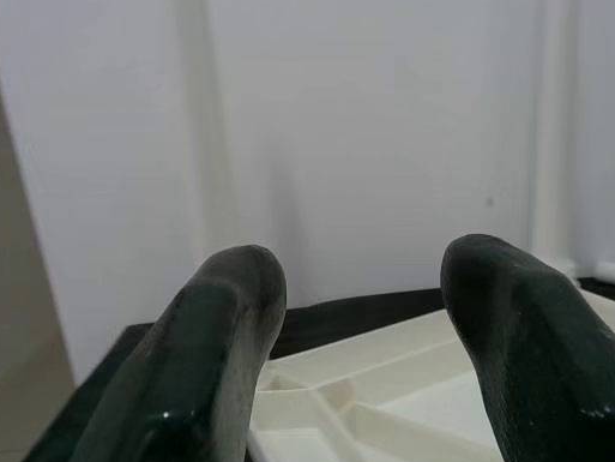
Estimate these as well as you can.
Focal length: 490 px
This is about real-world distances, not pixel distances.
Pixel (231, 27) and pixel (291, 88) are 9 cm apart.
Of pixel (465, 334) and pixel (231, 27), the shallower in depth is pixel (465, 334).
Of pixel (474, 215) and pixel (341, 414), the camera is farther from pixel (474, 215).
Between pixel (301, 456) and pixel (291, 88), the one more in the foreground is pixel (301, 456).
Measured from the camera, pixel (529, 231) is 52 cm away.
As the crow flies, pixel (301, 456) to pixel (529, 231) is 35 cm.
